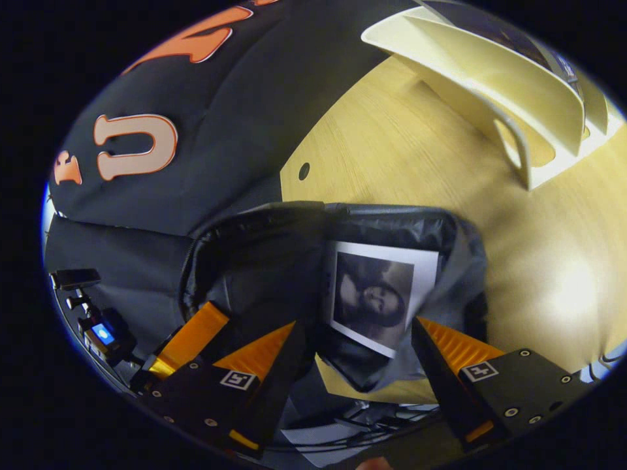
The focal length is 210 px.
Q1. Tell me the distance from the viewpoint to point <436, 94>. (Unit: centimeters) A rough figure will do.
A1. 22 centimeters from the camera.

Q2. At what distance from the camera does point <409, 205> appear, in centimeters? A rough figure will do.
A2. 25 centimeters or so.

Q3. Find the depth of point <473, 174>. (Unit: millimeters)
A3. The depth is 187 millimeters.

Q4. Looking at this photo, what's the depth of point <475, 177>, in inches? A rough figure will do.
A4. 7 inches or so.

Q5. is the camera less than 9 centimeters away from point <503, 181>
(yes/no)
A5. No

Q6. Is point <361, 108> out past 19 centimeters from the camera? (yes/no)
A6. Yes

